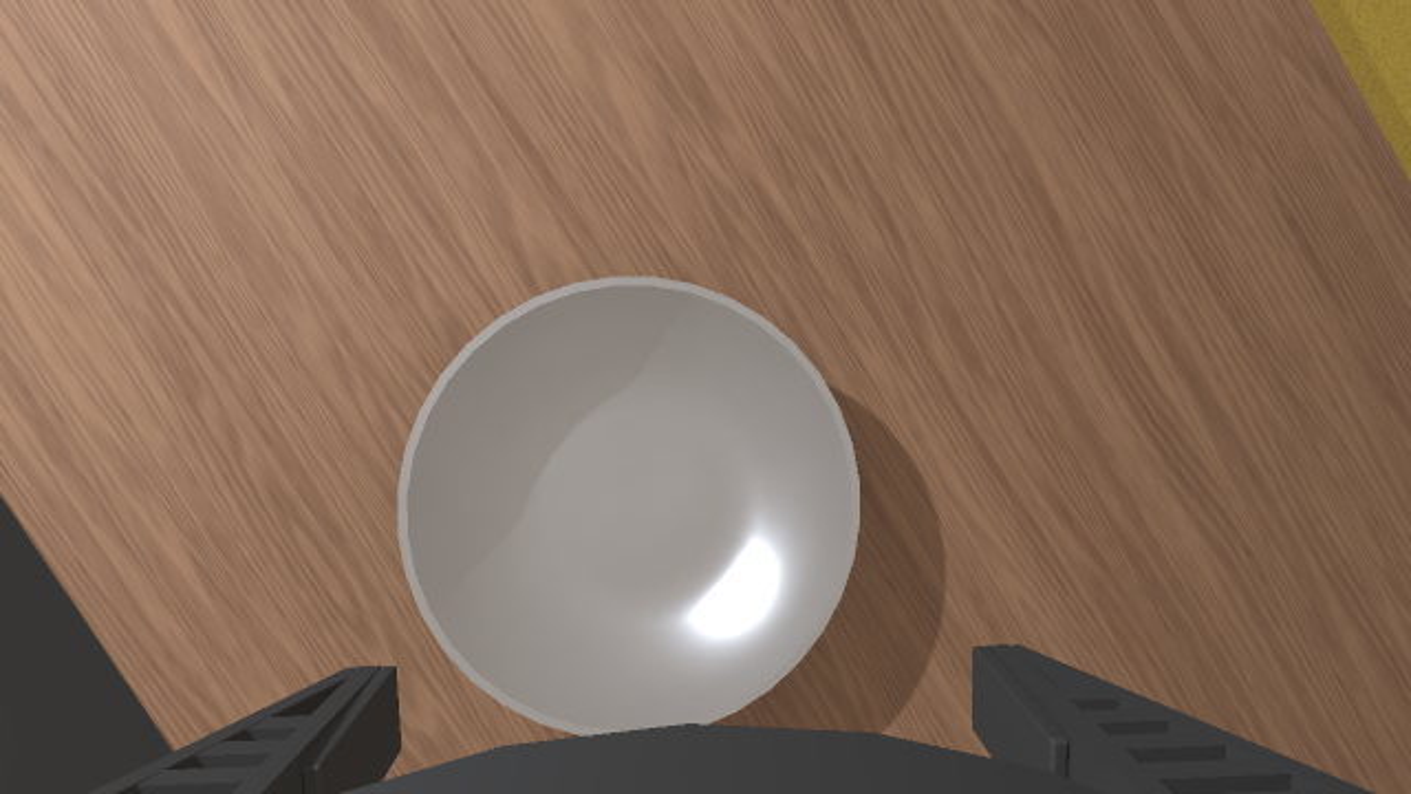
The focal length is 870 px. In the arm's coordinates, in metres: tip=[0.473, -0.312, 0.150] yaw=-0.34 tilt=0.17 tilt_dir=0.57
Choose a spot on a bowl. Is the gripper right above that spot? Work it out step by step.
Bowl: pixel (629, 506)
Going straight down, the gripper lands at: (628, 522)
Gap right in the picture ≈ 0.000 m
Gap up in the picture ≈ 0.006 m
Picture right, in the arm's axes = (cos(yaw), sin(yaw)) = (cos(-0.34), sin(-0.34)) = (0.943, -0.333)
Picture up, in the arm's axes = (-sin(yaw), cos(yaw)) = (0.333, 0.943)
Move = gap right × picture right + gap up × picture up = 0.000 × (0.943, -0.333) + 0.006 × (0.333, 0.943) = (0.002, 0.006) m
Target = tip + move = (0.473, -0.312) + (0.002, 0.006) = (0.475, -0.306) m
Length of the move = √(0.002² + 0.006²) = 0.006 m
Lined up (within 0.02 m)? 0.006 < 0.02, so yes
